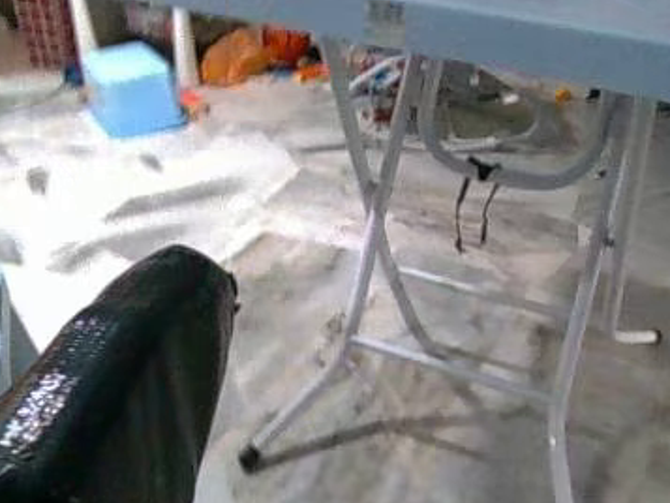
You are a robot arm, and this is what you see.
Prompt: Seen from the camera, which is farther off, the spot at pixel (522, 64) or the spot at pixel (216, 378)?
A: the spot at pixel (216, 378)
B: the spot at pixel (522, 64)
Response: B

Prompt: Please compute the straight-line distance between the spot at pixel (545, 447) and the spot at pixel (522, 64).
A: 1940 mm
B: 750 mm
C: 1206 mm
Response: B

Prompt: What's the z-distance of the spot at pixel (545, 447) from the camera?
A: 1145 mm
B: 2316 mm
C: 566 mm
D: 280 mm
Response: A

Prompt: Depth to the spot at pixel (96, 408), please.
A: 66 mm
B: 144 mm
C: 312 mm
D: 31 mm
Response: A

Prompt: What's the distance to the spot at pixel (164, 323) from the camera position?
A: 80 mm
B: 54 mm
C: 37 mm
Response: A

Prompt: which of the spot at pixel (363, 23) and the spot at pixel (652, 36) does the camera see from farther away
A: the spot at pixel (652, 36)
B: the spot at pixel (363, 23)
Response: B

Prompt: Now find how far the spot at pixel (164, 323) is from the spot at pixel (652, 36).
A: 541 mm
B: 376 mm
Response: A

